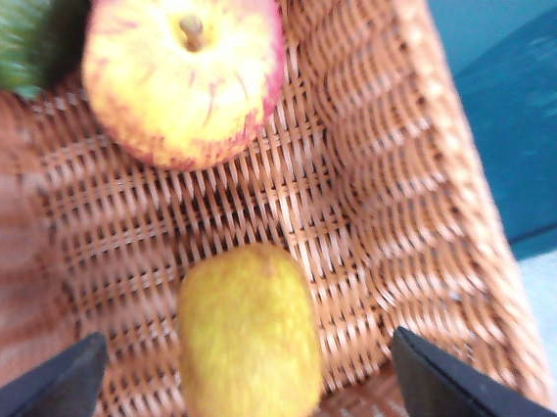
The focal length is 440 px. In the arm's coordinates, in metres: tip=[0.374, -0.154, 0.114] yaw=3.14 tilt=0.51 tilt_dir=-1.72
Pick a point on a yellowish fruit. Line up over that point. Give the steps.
Yellowish fruit: pixel (245, 332)
Going straight down, the gripper lands at: (248, 335)
Offset right in the picture ≈ -0.001 m
Offset up in the picture ≈ 0.001 m
Picture right, in the arm's axes = (cos(yaw), sin(yaw)) = (cos(3.14), sin(3.14)) = (-1.000, 0.002)
Picture up, in the arm's axes = (-sin(yaw), cos(yaw)) = (-0.002, -1.000)
Move = offset right · picture right + offset up · picture up = -0.001 · (-1.000, 0.002) + 0.001 · (-0.002, -1.000) = (0.001, -0.001) m
New position = tip + move = (0.374, -0.154) + (0.001, -0.001) = (0.375, -0.155) m
Distance to move = √(0.001² + (-0.001)²) = 0.001 m
Lined up before moving (within 0.02 m)? 0.001 < 0.02, so yes
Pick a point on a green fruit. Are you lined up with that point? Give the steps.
Green fruit: pixel (5, 40)
Going straight down, the gripper lands at: (248, 335)
Offset right in the picture ≈ -0.085 m
Offset up in the picture ≈ 0.103 m
Picture right, in the arm's axes = (cos(yaw), sin(yaw)) = (cos(3.14), sin(3.14)) = (-1.000, 0.002)
Picture up, in the arm's axes = (-sin(yaw), cos(yaw)) = (-0.002, -1.000)
Move = offset right · picture right + offset up · picture up = -0.085 · (-1.000, 0.002) + 0.103 · (-0.002, -1.000) = (0.085, -0.103) m
New position = tip + move = (0.374, -0.154) + (0.085, -0.103) = (0.459, -0.257) m
Distance to move = √(0.085² + (-0.103)²) = 0.134 m
Lined up (within 0.02 m)? 0.134 ≥ 0.02, so no
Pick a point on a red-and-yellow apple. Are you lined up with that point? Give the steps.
Red-and-yellow apple: pixel (182, 77)
Going straight down, the gripper lands at: (248, 335)
Offset right in the picture ≈ -0.021 m
Offset up in the picture ≈ 0.080 m
Picture right, in the arm's axes = (cos(yaw), sin(yaw)) = (cos(3.14), sin(3.14)) = (-1.000, 0.002)
Picture up, in the arm's axes = (-sin(yaw), cos(yaw)) = (-0.002, -1.000)
Move = offset right · picture right + offset up · picture up = -0.021 · (-1.000, 0.002) + 0.080 · (-0.002, -1.000) = (0.021, -0.080) m
New position = tip + move = (0.374, -0.154) + (0.021, -0.080) = (0.395, -0.234) m
Distance to move = √(0.021² + (-0.080)²) = 0.083 m
Lined up (within 0.02 m)? 0.083 ≥ 0.02, so no
